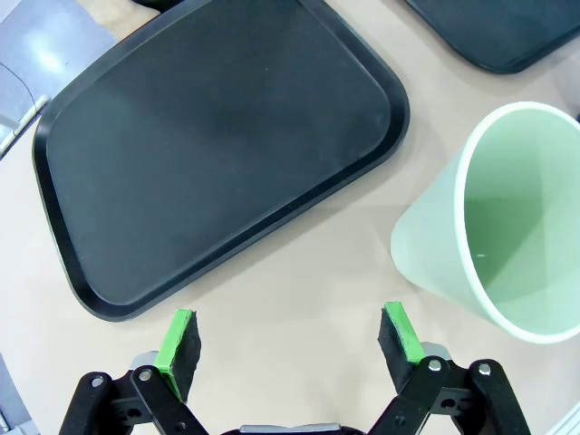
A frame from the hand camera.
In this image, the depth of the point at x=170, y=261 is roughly 26 centimetres.
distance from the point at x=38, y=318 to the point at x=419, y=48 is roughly 47 centimetres
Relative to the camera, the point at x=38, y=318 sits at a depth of 27 centimetres.
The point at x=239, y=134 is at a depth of 26 centimetres.
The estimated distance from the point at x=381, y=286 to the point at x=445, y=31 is 25 centimetres.
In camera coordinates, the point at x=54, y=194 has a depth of 28 centimetres.
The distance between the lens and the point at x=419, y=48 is 26 centimetres.
